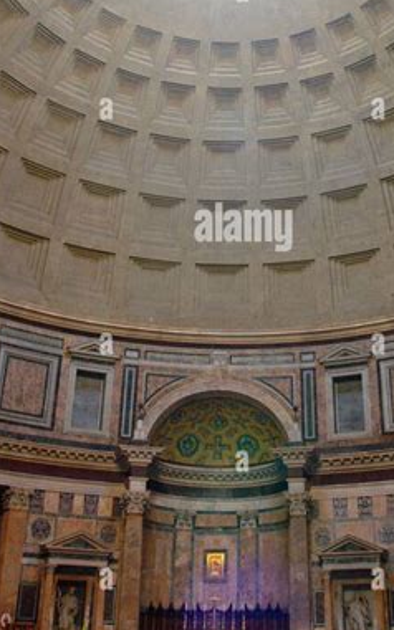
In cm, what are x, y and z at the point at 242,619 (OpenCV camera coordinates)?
(161, 1051, 2642)

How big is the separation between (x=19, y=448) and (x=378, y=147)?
1728cm

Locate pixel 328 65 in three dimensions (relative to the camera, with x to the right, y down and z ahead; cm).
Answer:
(508, -966, 2794)

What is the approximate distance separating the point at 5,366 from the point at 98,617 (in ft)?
29.1

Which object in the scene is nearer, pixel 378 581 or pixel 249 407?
pixel 378 581

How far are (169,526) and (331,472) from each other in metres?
6.39

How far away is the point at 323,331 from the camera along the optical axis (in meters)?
28.5

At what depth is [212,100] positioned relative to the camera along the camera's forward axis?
97.1ft

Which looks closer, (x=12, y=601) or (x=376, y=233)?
(x=12, y=601)

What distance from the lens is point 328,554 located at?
997 inches

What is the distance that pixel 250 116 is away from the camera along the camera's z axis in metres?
29.6

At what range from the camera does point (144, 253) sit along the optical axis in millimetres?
29764

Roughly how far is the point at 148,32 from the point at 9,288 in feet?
35.9

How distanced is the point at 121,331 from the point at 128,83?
963cm

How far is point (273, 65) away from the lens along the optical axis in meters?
28.7

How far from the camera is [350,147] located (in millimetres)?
28943

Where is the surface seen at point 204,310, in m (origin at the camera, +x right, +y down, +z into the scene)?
(0.32, -0.23, 29.94)

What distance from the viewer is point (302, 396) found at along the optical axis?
28.1m

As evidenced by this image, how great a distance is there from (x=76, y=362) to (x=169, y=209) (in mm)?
7341

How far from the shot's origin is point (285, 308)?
29858 millimetres

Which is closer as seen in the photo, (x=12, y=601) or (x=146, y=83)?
(x=12, y=601)
